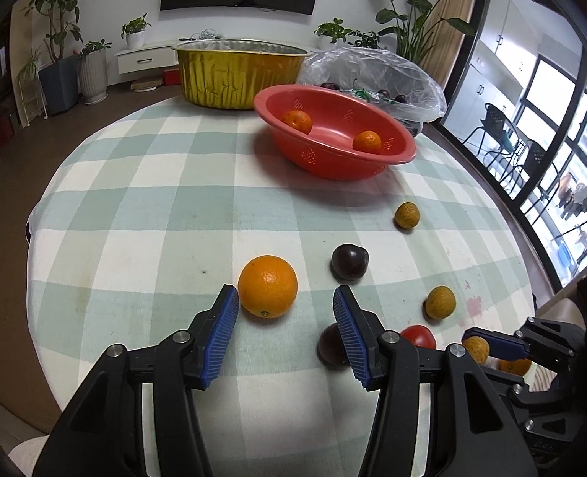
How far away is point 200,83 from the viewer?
0.278 m

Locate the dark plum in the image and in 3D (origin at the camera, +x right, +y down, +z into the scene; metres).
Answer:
(330, 346), at (0.021, 0.061, 0.123)

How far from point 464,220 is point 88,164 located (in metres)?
0.501

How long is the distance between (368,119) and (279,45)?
10.97 inches

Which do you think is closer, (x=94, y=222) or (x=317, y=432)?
(x=317, y=432)

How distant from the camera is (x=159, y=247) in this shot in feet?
0.517

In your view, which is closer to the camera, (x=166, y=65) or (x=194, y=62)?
(x=194, y=62)

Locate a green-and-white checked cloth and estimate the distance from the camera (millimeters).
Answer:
[147, 223], 167 millimeters

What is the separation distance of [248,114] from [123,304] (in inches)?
11.98

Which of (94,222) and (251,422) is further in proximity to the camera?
(94,222)

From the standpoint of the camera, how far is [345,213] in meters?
0.221

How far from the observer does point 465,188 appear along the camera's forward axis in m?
0.338

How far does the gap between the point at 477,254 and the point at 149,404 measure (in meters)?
0.353

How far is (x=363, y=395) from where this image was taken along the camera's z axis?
0.401 feet

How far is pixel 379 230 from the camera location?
0.712ft

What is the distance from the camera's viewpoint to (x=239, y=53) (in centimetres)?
23.2

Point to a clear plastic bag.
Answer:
(373, 75)

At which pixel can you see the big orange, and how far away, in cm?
(267,286), 12.5 cm

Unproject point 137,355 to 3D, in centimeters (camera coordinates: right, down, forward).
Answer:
(-5.7, 4.4, 6.5)

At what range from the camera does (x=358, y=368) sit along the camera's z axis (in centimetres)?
7.6

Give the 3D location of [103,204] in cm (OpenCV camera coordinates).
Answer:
(-17.8, -3.0, 16.7)
